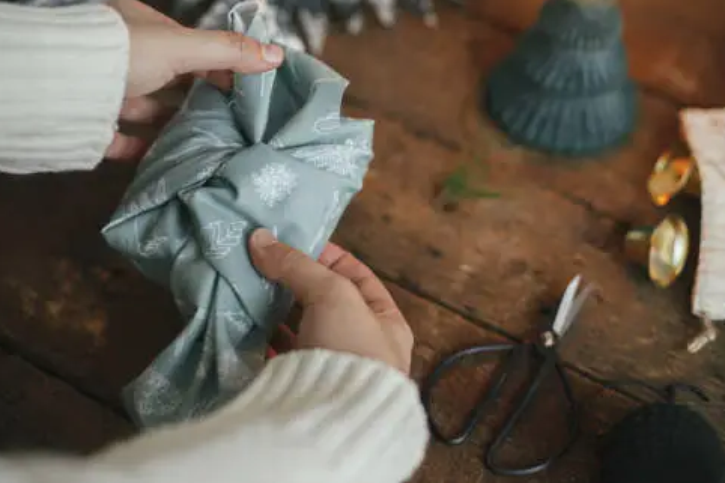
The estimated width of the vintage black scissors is 0.093 meters.
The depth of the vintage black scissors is 0.904 meters.
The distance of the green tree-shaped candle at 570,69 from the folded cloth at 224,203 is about 0.284 meters.
